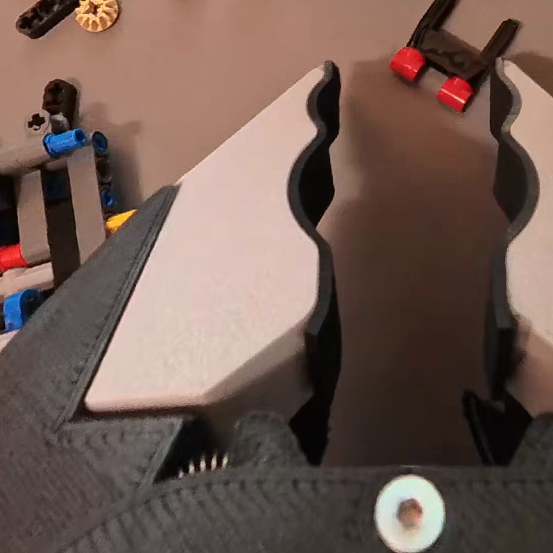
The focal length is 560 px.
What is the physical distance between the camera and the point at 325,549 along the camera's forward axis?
5.5cm

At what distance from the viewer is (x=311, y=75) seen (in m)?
0.120

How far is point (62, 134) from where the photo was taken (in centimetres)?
16.1

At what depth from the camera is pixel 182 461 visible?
7.1 cm

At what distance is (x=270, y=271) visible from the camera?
8.2cm

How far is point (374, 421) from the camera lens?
0.511 feet

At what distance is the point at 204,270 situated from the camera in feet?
0.278
